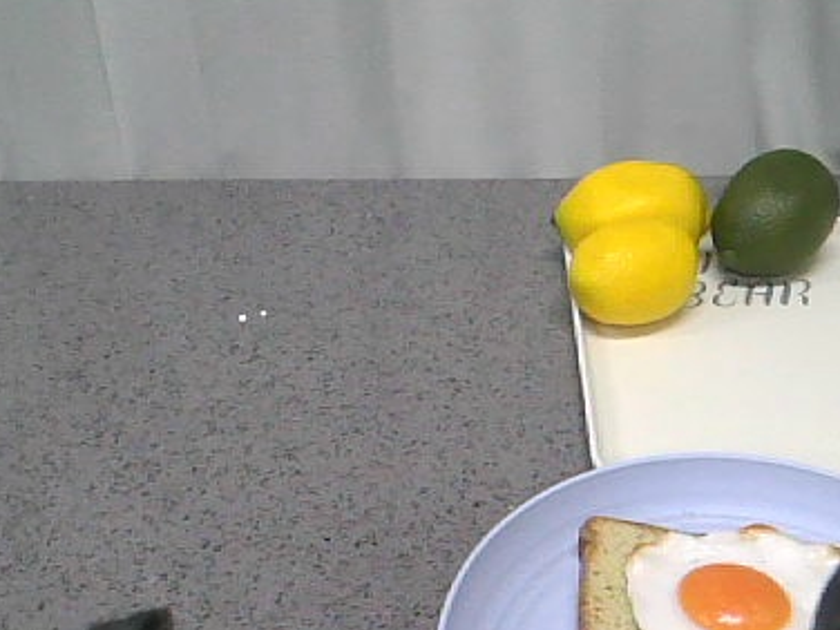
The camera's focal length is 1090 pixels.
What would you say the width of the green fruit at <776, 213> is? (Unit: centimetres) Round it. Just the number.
6
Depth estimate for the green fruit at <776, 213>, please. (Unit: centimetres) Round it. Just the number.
61
